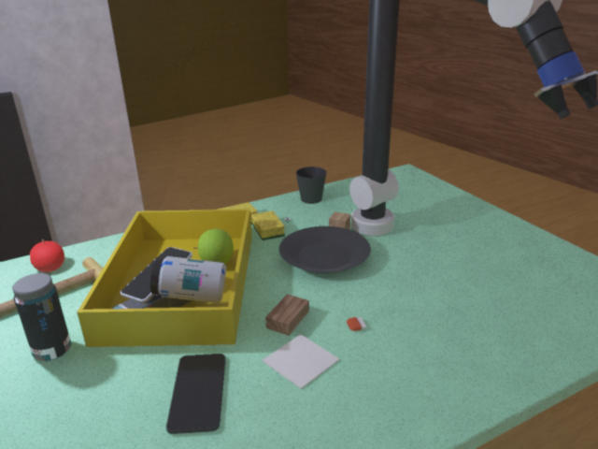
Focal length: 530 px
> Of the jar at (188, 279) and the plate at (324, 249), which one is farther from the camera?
the plate
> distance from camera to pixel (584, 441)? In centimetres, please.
~158.7 cm
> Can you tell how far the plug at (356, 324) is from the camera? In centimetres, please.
~95.3 cm
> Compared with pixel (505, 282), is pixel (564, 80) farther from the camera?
nope
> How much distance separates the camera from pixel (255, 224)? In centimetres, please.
~128.1 cm
